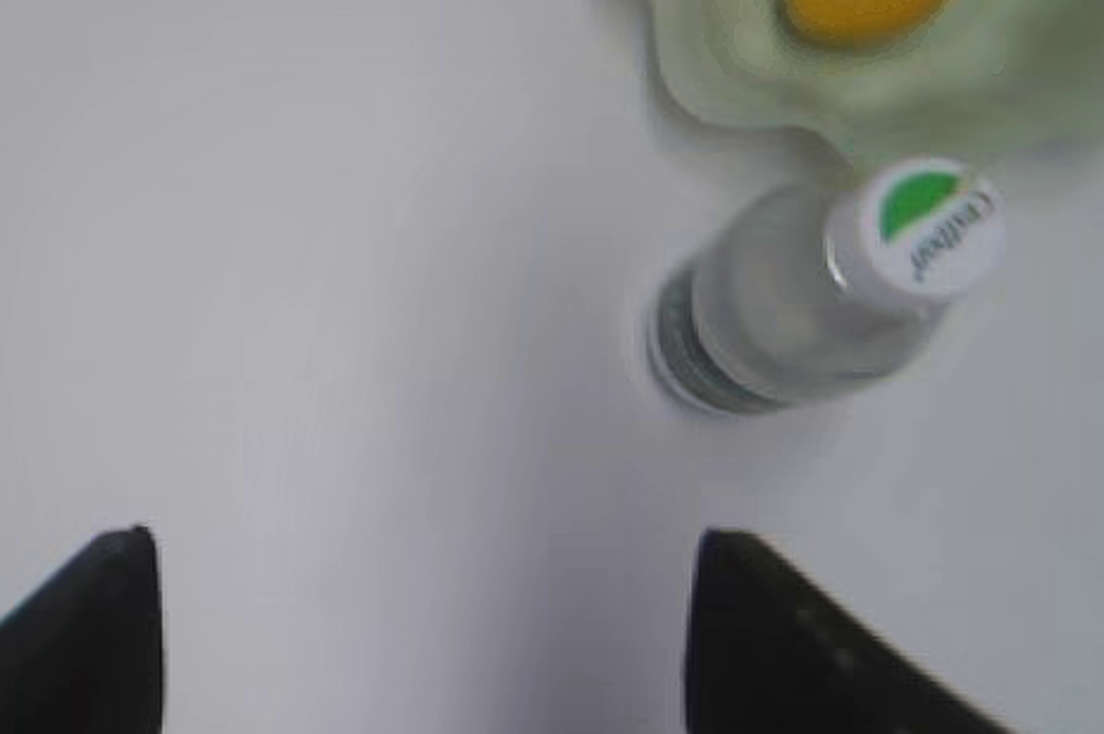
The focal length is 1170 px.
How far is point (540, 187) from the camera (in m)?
0.421
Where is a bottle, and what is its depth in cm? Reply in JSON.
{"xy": [821, 289], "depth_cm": 27.9}
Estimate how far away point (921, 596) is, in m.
0.397
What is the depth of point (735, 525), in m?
0.402
